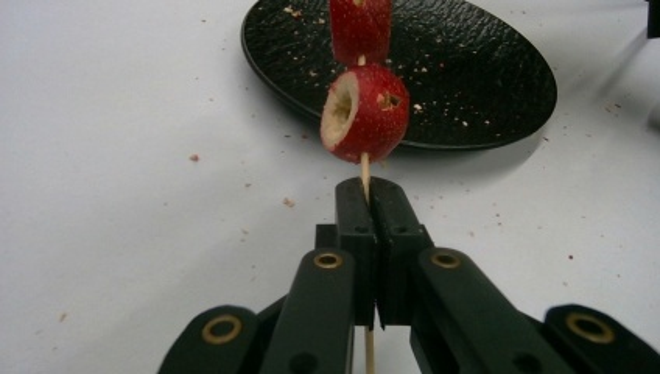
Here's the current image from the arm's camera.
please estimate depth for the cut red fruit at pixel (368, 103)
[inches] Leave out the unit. 3.2
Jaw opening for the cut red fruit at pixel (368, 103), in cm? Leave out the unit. 2.4
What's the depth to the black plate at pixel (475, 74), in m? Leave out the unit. 0.237
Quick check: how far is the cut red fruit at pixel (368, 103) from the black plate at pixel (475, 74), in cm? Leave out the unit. 19.0
